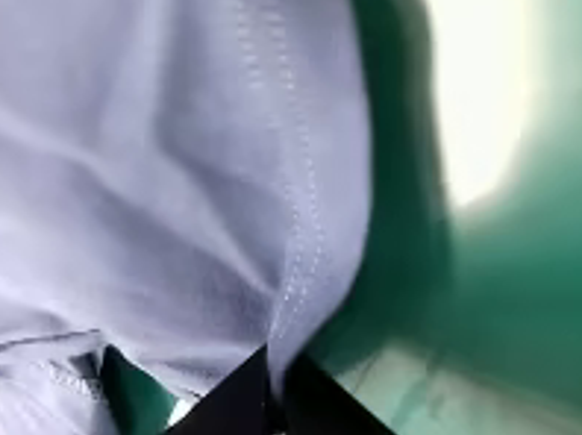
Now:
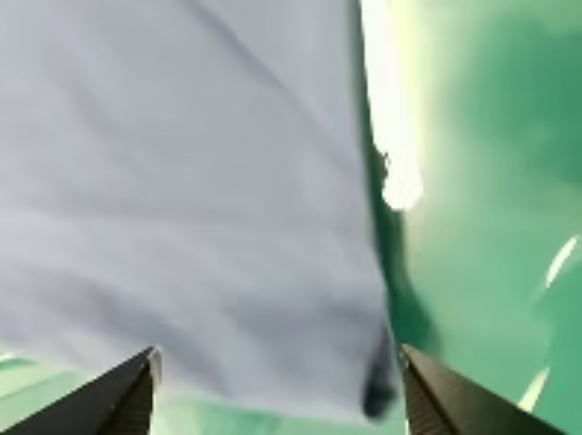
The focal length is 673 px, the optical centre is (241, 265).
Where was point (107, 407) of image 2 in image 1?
on the gripper
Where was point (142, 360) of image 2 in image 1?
on the gripper
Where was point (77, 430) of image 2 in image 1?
on the gripper
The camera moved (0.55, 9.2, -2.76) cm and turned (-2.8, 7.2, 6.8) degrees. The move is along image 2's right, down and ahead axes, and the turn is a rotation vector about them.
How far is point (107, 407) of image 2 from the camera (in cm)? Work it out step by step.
Match in image 1: it moves with the camera, so can't triangulate
Depth by eye ≈ 13.0 cm
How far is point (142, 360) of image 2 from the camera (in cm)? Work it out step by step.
Match in image 1: it moves with the camera, so can't triangulate
Depth by eye ≈ 15.7 cm
